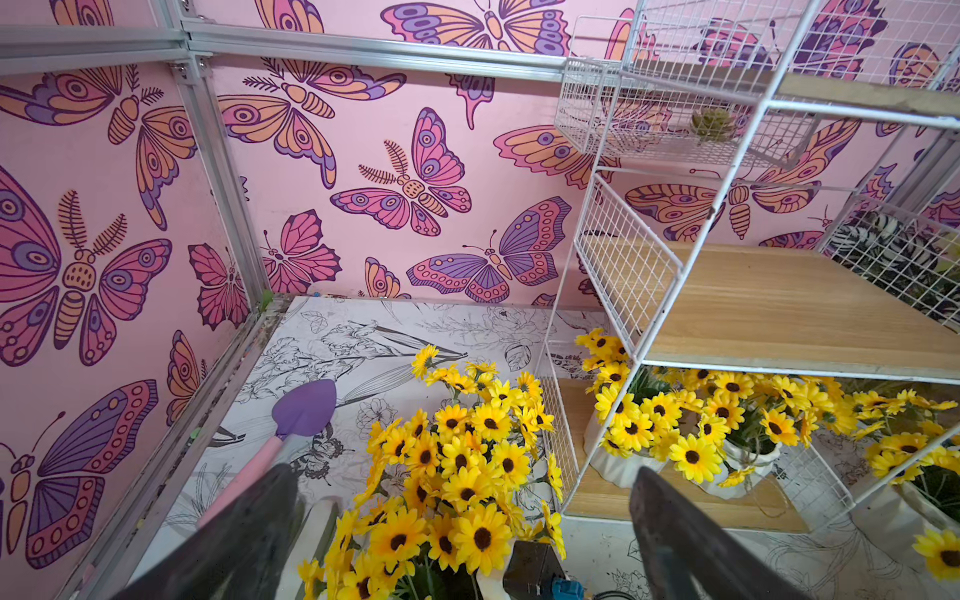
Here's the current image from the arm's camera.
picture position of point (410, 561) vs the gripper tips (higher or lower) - lower
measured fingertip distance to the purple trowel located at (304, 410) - 17 in
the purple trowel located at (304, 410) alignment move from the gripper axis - 9 in to the left / 10 in down
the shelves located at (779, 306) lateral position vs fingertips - 11 in to the right
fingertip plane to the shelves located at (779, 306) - 8 in
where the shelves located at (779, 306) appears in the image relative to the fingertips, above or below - above
